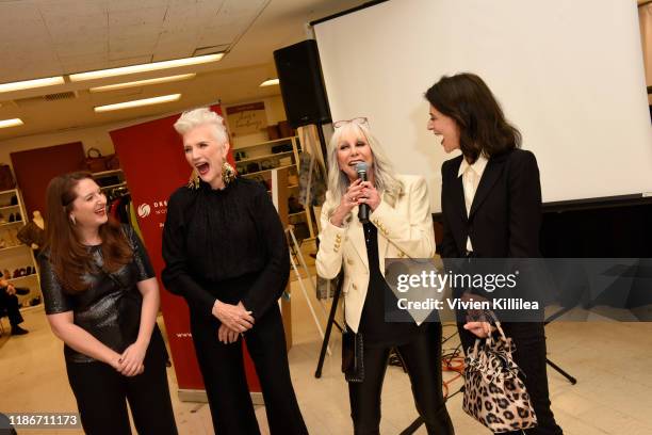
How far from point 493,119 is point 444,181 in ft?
0.98

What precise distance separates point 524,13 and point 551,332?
233 cm

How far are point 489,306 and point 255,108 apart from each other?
33.6 feet

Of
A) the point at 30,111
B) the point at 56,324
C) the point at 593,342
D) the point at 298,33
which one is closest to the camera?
the point at 56,324

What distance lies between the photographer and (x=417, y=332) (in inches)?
77.7

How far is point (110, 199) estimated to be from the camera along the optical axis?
6.67 m

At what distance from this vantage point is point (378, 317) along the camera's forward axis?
196 centimetres

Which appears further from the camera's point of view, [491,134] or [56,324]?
[56,324]

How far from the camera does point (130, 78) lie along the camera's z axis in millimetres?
5535

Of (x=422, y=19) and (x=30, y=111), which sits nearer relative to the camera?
(x=422, y=19)

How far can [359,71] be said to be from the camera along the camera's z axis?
3.94 meters

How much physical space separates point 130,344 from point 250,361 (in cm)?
142

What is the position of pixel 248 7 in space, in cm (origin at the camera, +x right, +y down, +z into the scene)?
(-57, -154, 383)

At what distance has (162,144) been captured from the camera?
349cm

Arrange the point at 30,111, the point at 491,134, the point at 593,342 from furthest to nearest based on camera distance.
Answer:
the point at 30,111
the point at 593,342
the point at 491,134

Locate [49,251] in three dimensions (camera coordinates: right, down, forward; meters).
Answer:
(-1.15, 0.14, 2.16)

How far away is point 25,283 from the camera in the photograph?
9.79 m

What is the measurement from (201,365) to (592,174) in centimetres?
251

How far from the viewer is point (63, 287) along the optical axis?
2.12 m

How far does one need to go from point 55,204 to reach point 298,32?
11.2 feet

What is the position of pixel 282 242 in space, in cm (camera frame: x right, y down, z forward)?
(-19, 11, 229)

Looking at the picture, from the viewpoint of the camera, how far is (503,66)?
10.9ft
